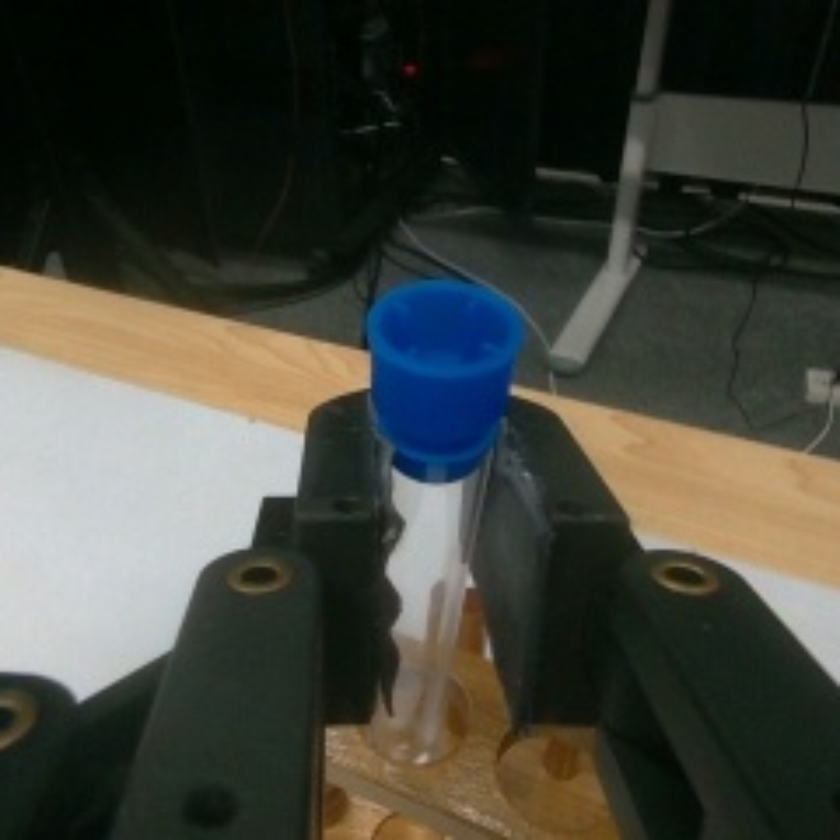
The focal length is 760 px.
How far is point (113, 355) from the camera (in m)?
0.456
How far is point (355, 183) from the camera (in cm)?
173.5
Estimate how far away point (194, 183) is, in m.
1.492
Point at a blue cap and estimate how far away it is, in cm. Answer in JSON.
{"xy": [442, 323], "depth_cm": 7.3}
